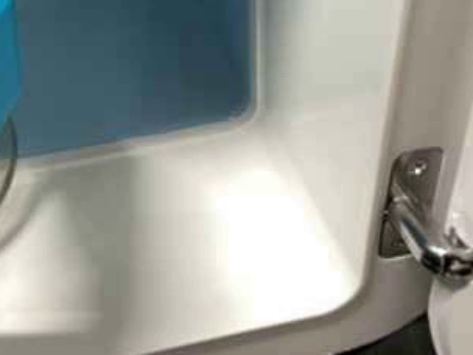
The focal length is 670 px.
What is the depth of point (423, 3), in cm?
13.4
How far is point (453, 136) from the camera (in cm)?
14.8
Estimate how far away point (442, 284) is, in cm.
16.5
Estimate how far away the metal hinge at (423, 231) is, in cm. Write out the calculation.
Real size ≈ 2.7 cm
Edge pixels: (395, 162), (441, 276)
Apparent size = √((441 - 395)² + (276 - 162)²) = 123 px
Distance from the camera = focal length × real size / apparent size = 670 × 2.7 / 123 = 14.7 cm
